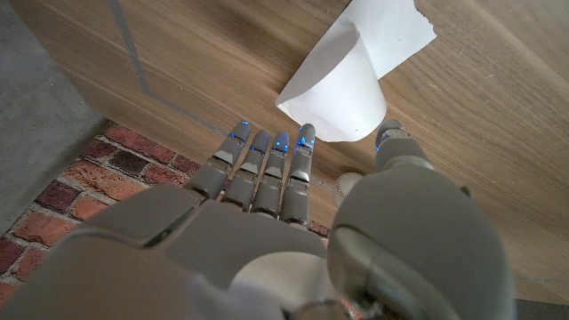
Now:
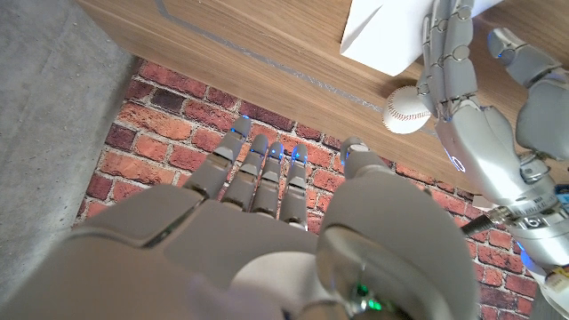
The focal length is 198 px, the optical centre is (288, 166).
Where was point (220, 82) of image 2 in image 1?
[189, 151]
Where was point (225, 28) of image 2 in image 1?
[200, 109]
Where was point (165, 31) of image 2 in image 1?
[144, 104]
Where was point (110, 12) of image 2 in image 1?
[93, 82]
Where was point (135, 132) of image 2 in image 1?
[79, 192]
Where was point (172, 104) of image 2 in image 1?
[133, 166]
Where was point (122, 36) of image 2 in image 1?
[98, 101]
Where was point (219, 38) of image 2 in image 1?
[193, 116]
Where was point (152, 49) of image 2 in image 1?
[126, 115]
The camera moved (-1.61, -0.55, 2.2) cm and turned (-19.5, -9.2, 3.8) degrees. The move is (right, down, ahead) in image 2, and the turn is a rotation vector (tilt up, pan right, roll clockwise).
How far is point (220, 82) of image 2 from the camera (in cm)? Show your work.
Same point in image 1: (189, 151)
Lens distortion: small, but non-square pixels can throw off triangulation
Estimated depth ~ 55.4 cm
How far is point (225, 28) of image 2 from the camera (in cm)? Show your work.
Same point in image 1: (200, 109)
Lens distortion: small, but non-square pixels can throw off triangulation
Estimated depth ~ 34.2 cm
